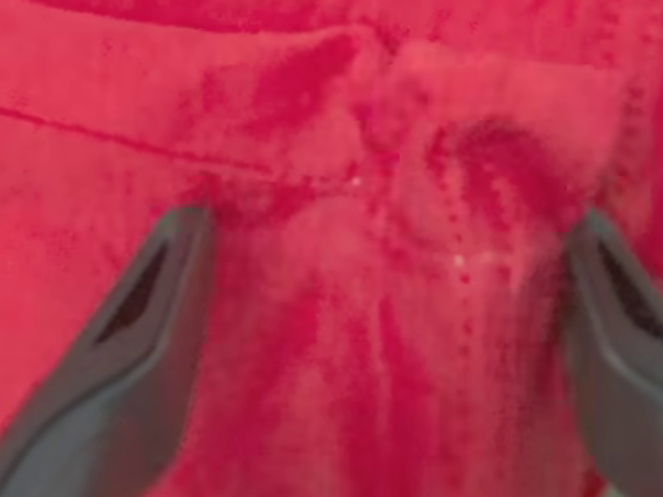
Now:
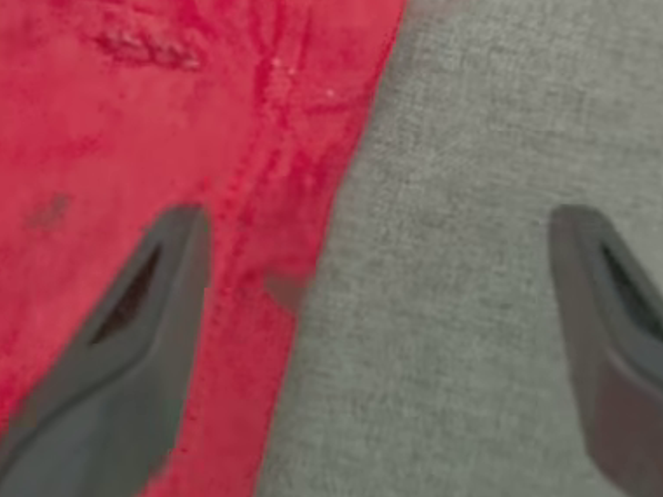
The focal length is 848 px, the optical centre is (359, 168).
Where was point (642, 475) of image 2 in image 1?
on the gripper
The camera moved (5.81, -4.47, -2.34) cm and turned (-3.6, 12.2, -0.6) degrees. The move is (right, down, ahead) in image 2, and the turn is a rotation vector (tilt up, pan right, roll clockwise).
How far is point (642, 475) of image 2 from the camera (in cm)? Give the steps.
Same point in image 1: it moves with the camera, so can't triangulate
Estimated depth ≈ 7.9 cm
